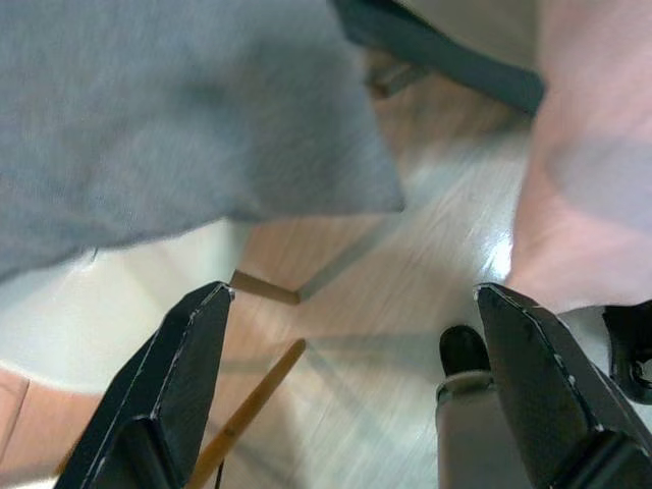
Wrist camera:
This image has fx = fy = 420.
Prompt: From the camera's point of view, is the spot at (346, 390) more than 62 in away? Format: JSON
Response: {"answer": false}

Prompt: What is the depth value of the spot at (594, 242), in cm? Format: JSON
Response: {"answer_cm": 15.4}

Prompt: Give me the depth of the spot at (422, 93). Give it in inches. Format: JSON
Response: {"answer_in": 25.0}

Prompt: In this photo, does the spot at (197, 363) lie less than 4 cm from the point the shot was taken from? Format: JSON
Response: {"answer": false}

